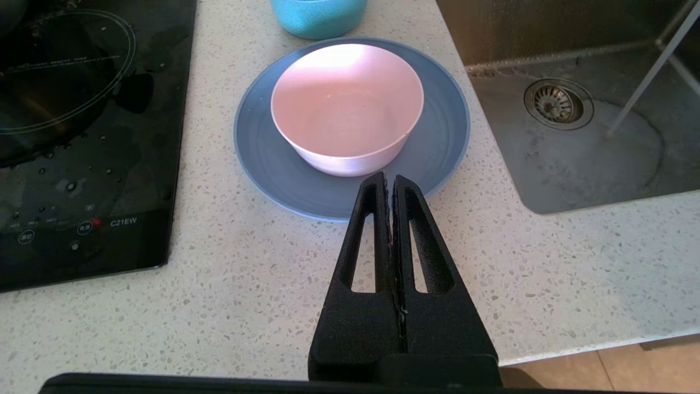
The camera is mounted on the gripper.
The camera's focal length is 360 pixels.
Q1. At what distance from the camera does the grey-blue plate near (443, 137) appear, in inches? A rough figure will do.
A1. It's roughly 11 inches from the lens.

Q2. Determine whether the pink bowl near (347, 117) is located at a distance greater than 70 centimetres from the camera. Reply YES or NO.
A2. NO

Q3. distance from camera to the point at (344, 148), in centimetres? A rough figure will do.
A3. Roughly 29 centimetres from the viewpoint.

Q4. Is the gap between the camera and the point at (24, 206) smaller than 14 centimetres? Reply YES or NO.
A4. NO

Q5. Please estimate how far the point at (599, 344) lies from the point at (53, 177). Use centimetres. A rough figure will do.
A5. They're about 46 centimetres apart.

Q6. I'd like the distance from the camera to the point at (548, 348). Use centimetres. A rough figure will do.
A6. 24 centimetres from the camera.

